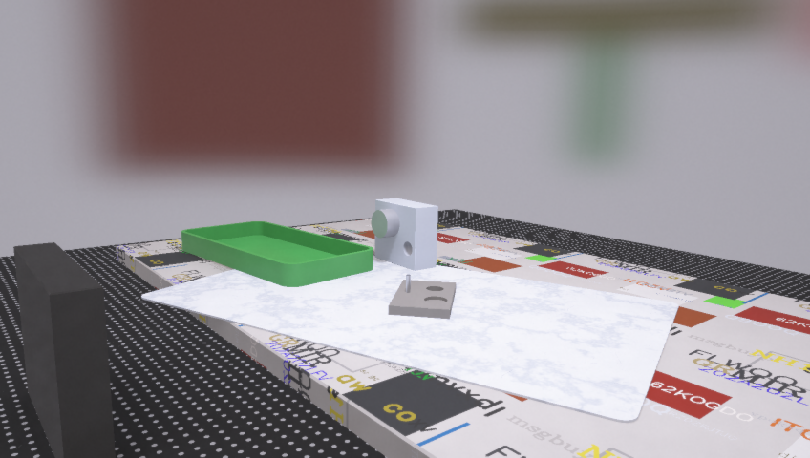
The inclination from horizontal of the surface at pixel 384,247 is 90°.
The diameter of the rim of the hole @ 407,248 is 2.3 cm.
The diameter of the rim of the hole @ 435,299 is 2.9 cm.
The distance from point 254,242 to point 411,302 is 45.1 cm.
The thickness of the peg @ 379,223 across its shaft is 4.6 cm.
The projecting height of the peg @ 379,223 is 2.4 cm.
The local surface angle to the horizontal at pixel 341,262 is 90°.
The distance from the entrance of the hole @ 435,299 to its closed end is 0.4 cm.
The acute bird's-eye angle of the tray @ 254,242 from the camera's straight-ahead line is 47°.
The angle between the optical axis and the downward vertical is 80°.
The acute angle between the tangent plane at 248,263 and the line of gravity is 0°.
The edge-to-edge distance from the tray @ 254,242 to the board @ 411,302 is 9.7 cm.
